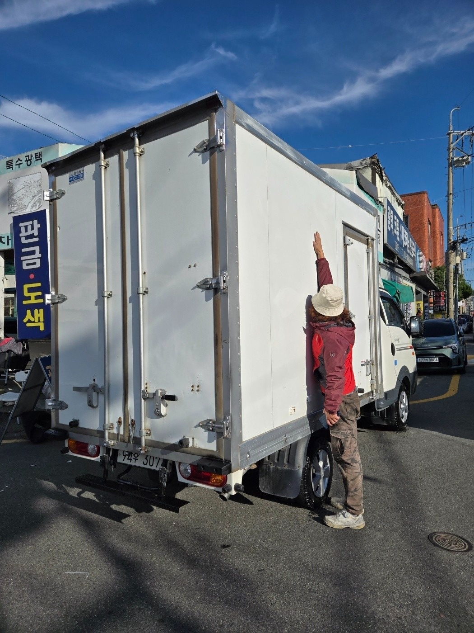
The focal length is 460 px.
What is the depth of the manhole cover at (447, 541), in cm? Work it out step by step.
Edges: (428, 535), (472, 548)
Real size ≈ 35.8 cm
Apparent size = √((472 - 428)² + (548 - 535)²) = 46 px
Depth = focal length × real size / apparent size = 460 × 35.8 / 46 = 358.0 cm
